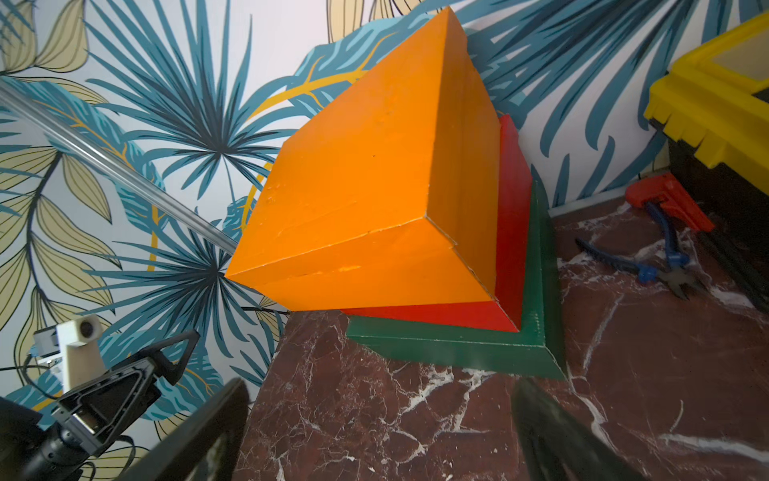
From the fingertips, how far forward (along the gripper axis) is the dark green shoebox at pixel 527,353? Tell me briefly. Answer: 17.3 cm along the approach axis.
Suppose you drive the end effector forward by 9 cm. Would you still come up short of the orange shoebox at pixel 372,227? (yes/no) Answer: Yes.
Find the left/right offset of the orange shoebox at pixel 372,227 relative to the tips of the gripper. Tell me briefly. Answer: 0.6 cm to the left, roughly.
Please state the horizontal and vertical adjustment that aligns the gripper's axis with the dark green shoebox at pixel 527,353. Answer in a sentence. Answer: You'd move 17.9 cm to the right and 17.6 cm down.
